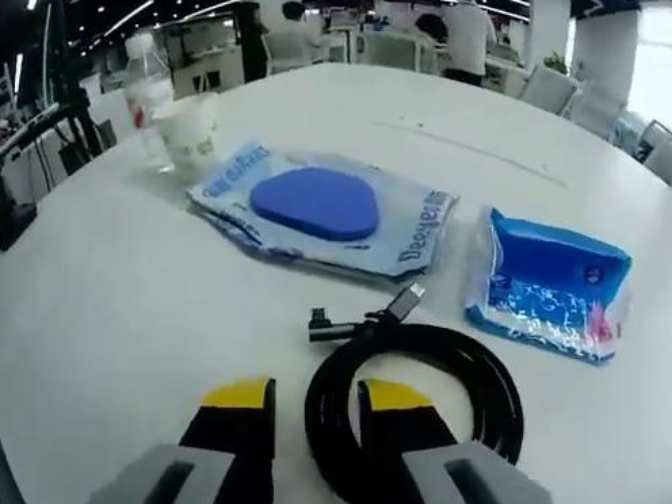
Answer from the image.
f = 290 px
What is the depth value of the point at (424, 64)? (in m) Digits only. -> 1.767
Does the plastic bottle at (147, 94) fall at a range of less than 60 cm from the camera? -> yes
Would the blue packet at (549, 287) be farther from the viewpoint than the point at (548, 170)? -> no
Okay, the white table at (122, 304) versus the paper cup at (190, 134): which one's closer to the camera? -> white table
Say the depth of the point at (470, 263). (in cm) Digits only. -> 19.2
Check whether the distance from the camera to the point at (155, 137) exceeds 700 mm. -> no
